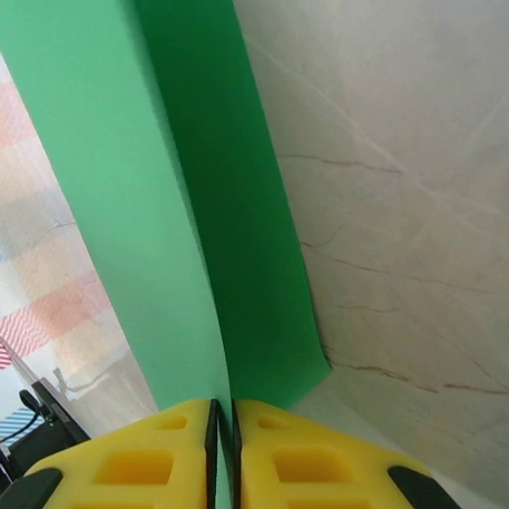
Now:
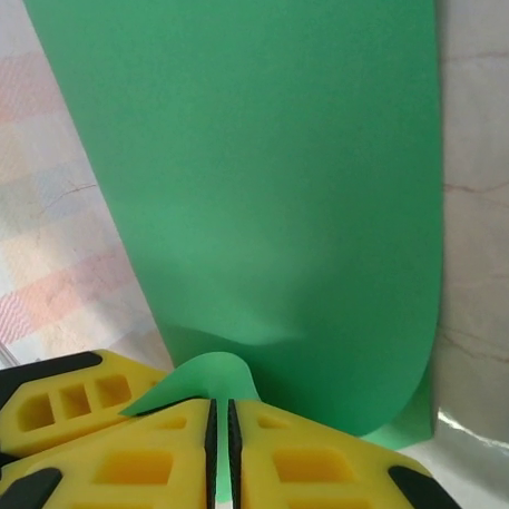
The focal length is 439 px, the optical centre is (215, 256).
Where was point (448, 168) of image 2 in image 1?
[293, 229]
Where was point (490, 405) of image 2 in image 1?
[355, 402]
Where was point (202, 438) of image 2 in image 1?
on the gripper
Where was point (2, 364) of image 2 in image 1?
[20, 375]
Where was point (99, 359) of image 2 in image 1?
moved
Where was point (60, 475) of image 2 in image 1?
on the gripper
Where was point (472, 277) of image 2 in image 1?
[324, 307]
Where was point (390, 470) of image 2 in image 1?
on the gripper
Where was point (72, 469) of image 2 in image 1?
on the gripper
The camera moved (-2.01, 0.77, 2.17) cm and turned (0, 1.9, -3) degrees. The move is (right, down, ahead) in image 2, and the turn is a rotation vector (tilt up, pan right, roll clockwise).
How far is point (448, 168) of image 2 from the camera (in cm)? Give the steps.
In image 1: (293, 229)
Lens distortion: small
Without the rotation = (293, 229) rotated by (0, -1.9, 3) degrees = (279, 233)
Shift in x = 279 - 448 = -169 px
Pixels from centre = 279 - 215 = 64 px
Depth = (focal length * move right - pixels from centre * move ahead) / shift = (439 * (-2.01) - 64 * 2.17) / (-169) = (-882.39 - 138.88) / (-169) = -1021.27 / (-169) = 6.0 cm
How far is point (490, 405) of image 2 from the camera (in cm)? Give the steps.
In image 1: (355, 402)
Lens distortion: small
Without the rotation = (355, 402) rotated by (0, -1.9, 3) degrees = (331, 407)
Shift in x = 331 - 490 = -159 px
Pixels from centre = 331 - 215 = 116 px
Depth = (focal length * move right - pixels from centre * move ahead) / shift = (439 * (-2.01) - 116 * 2.17) / (-159) = (-882.39 - 251.72) / (-159) = -1134.11 / (-159) = 7.1 cm
